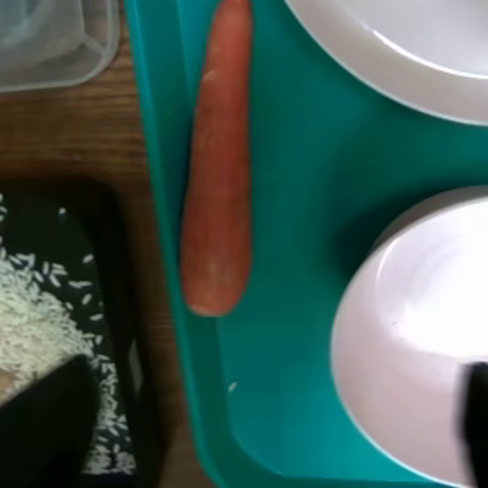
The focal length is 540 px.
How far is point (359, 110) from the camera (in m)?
0.21
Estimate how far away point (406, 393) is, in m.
0.22
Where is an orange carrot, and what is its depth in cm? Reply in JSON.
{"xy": [217, 216], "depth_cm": 20.6}
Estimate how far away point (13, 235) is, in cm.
24.6
